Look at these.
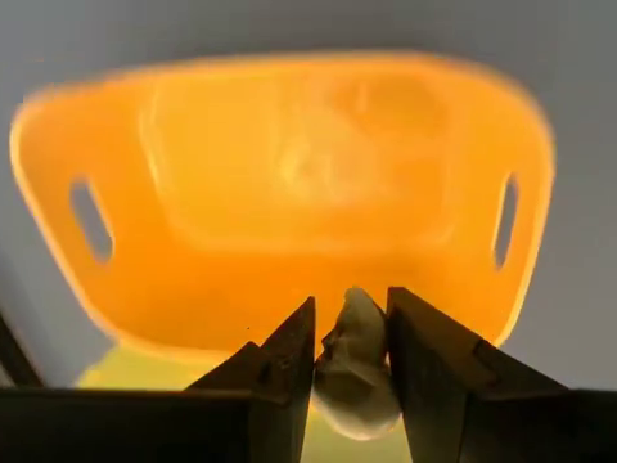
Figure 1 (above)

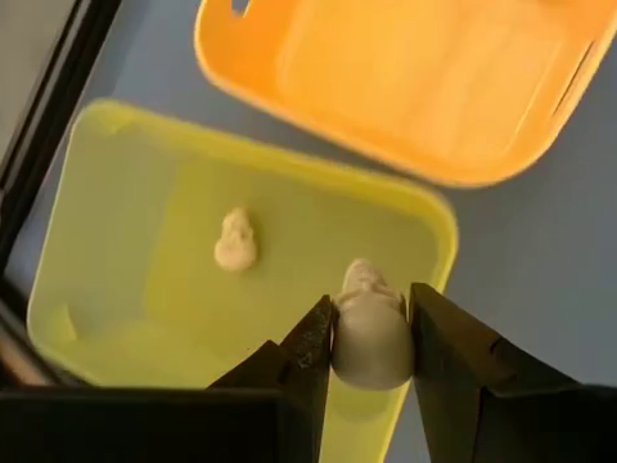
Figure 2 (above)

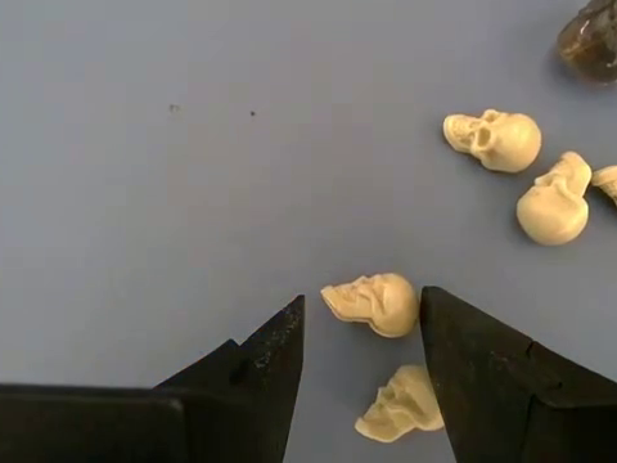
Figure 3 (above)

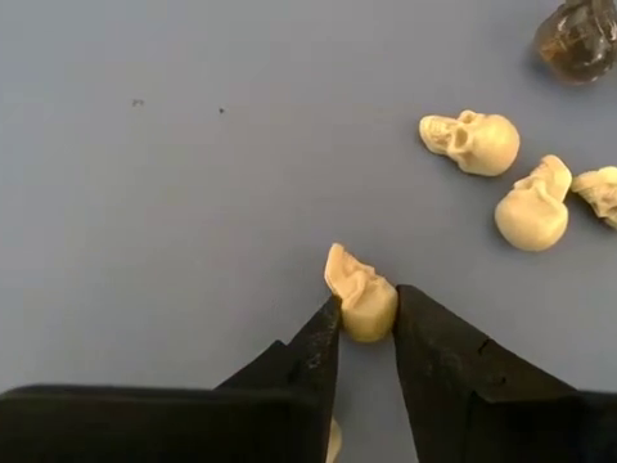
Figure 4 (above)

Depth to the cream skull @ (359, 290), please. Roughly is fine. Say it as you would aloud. Ninety-six millimetres.
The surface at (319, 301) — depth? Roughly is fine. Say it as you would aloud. One hundred eight millimetres.
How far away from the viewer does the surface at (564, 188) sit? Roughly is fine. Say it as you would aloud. Ninety-nine millimetres.
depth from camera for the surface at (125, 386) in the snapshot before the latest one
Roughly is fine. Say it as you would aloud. One hundred fifteen millimetres.
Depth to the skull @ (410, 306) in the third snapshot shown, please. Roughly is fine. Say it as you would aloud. One hundred five millimetres.
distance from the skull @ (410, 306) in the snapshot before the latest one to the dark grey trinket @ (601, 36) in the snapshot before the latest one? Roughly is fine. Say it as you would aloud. Eighty-seven millimetres.
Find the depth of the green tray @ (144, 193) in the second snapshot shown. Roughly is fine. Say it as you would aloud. Two hundred fifty-one millimetres.
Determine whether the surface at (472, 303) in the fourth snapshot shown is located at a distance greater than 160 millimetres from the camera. Nope.
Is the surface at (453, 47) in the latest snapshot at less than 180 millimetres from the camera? Yep.
